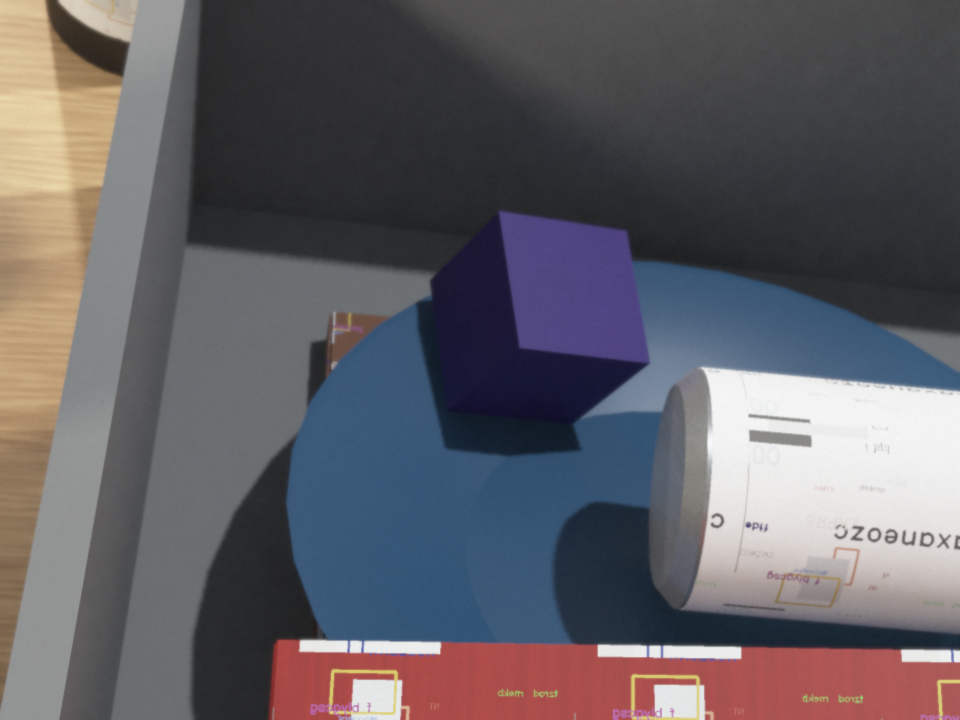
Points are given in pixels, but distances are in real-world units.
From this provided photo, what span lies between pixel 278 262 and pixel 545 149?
3.09 inches

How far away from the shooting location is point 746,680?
0.374 metres

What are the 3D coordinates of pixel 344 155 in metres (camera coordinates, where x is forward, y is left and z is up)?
(0.551, 0.036, 0.054)

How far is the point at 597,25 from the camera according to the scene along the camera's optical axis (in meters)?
0.511

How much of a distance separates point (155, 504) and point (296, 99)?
11.0 centimetres

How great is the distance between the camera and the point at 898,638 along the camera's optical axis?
481 millimetres

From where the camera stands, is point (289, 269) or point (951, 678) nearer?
point (951, 678)

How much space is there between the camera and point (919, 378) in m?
0.536

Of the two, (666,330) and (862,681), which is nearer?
(862,681)

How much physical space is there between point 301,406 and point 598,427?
77mm

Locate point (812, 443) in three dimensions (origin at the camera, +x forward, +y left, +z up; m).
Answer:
(0.434, -0.069, -0.017)

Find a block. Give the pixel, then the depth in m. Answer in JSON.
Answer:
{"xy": [538, 319], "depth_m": 0.479}

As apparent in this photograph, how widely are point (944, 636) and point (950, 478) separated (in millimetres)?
64

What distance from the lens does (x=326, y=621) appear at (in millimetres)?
434

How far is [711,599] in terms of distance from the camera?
44.2 cm

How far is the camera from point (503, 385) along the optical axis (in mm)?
491

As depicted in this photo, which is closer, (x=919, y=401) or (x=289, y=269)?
(x=919, y=401)

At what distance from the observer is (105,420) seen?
0.382 meters
